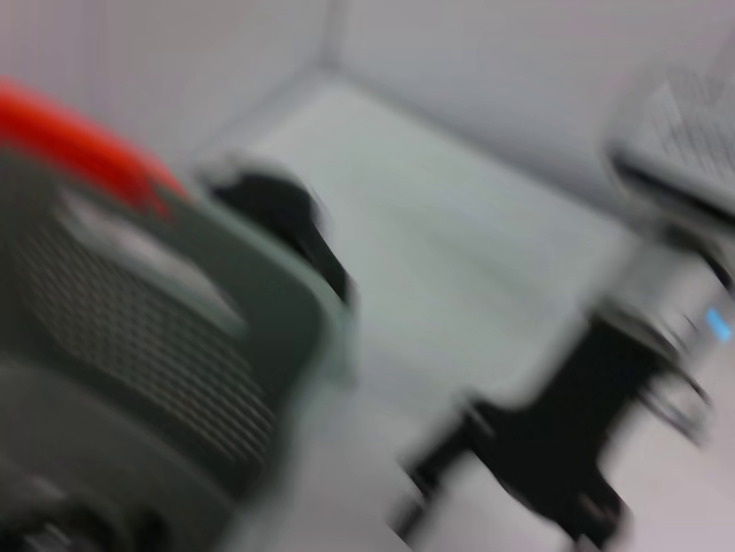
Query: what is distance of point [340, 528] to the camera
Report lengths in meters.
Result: Roughly 0.454 meters.
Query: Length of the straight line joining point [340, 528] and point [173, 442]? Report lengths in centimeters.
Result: Just about 12.2 centimeters.
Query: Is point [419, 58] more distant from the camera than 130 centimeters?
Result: Nope.
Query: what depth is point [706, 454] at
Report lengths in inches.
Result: Roughly 22.3 inches.
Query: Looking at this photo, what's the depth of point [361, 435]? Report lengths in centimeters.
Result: 50.7 centimeters from the camera.
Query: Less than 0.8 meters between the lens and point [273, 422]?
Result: Yep.
